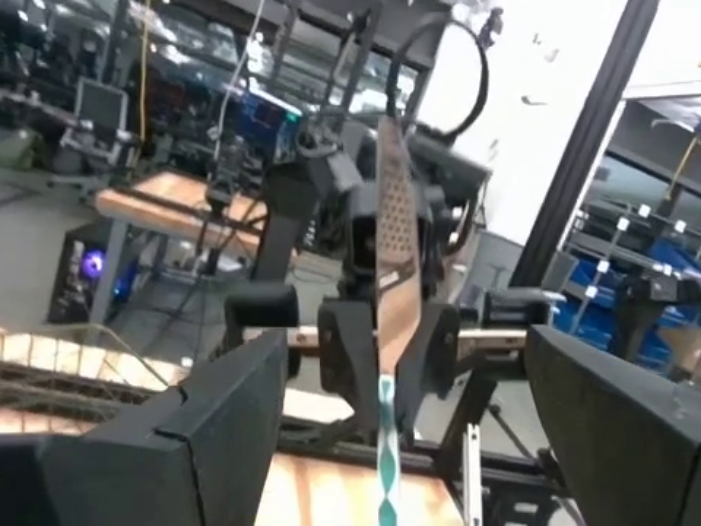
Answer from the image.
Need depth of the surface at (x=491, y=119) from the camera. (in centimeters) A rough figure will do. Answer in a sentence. The z-distance from the camera to the surface at (x=491, y=119) is 501 centimeters.
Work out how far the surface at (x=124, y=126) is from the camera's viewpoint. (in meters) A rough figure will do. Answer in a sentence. Relative to the camera, the surface at (x=124, y=126) sits at a depth of 4.04 meters.
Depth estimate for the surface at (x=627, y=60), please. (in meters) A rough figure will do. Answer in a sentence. The surface at (x=627, y=60) is at a depth of 0.64 meters.
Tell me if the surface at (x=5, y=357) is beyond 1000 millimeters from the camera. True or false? false
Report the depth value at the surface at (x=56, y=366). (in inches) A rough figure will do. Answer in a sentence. From the lens, the surface at (x=56, y=366) is about 27 inches away.
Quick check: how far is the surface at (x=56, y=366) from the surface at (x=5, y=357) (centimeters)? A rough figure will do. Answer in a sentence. The estimated distance from the surface at (x=5, y=357) to the surface at (x=56, y=366) is 6 centimeters.
